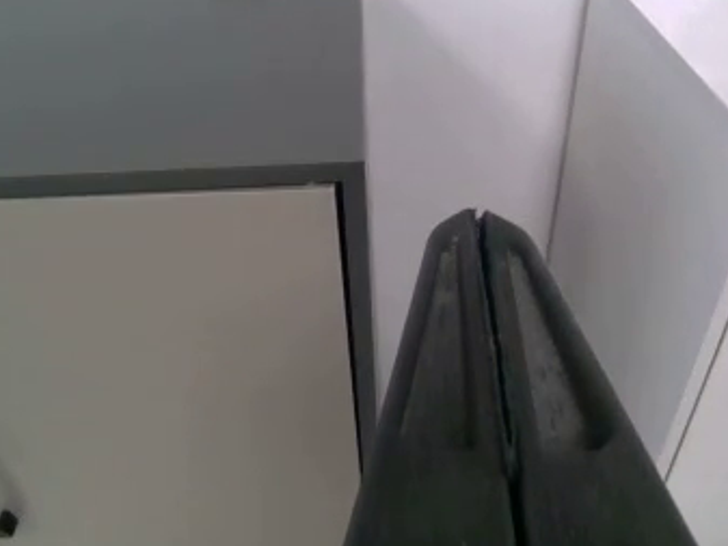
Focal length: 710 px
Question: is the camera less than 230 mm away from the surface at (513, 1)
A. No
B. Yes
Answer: A

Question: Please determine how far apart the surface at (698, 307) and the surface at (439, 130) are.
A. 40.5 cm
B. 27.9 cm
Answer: B

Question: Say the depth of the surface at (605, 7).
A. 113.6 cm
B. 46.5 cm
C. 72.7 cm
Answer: B

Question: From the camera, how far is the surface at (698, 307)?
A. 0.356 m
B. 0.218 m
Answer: A

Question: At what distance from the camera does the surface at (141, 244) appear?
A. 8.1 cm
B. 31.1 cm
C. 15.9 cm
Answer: B

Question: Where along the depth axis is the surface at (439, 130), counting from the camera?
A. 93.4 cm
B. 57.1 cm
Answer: B

